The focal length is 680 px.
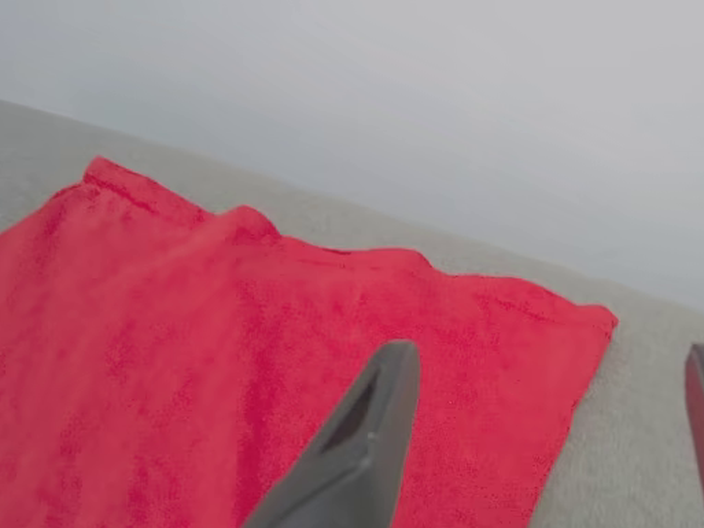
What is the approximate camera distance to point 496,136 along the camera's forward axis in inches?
22.43

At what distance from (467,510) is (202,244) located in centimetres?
21.2

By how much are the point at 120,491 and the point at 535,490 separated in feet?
0.529

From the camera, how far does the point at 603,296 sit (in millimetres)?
361

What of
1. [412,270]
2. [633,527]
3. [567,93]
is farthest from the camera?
[567,93]

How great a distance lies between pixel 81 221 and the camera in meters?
0.430

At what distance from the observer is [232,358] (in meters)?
0.336

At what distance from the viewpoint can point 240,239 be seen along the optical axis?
407 mm

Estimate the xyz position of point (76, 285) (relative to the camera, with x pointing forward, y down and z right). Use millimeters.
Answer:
(387, 11, -134)

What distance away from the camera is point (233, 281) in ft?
1.243

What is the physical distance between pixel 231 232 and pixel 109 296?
69 mm

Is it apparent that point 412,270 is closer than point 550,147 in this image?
Yes

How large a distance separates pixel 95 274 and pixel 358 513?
1.107 ft

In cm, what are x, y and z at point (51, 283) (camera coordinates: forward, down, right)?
(39.0, 0.9, -14.6)

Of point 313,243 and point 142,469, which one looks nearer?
point 142,469

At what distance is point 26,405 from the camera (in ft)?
1.085

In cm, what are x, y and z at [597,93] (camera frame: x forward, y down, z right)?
(50.5, -13.6, 19.0)

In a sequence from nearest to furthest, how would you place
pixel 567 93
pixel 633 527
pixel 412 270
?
pixel 633 527, pixel 412 270, pixel 567 93

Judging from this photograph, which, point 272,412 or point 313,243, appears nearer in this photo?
point 272,412

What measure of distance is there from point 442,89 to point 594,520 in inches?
15.63

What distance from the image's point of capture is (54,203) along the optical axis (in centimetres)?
43.8

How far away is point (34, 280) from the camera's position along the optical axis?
1.288ft

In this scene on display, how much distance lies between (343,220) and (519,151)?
0.214m
